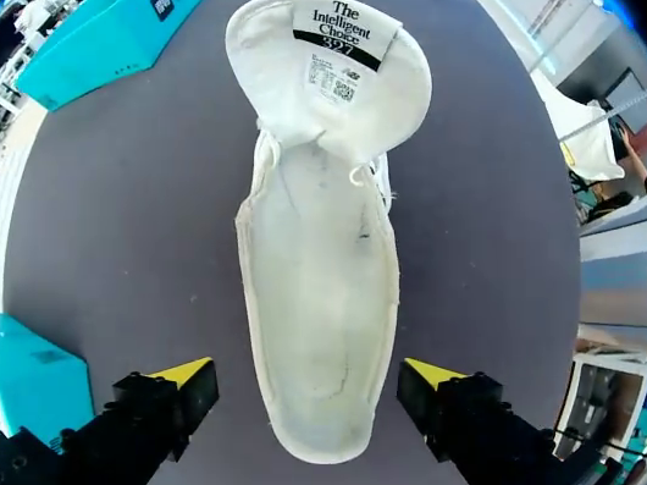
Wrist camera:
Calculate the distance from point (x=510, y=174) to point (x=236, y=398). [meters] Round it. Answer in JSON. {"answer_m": 0.38}
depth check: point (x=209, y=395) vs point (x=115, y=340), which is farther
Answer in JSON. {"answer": "point (x=115, y=340)"}
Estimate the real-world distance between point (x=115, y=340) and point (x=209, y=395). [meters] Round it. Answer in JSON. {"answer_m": 0.20}
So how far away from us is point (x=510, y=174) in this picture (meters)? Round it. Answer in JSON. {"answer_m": 0.25}
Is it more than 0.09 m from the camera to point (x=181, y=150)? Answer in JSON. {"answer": true}
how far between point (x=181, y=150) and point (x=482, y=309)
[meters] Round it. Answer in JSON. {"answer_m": 0.35}
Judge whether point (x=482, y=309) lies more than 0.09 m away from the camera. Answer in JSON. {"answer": true}
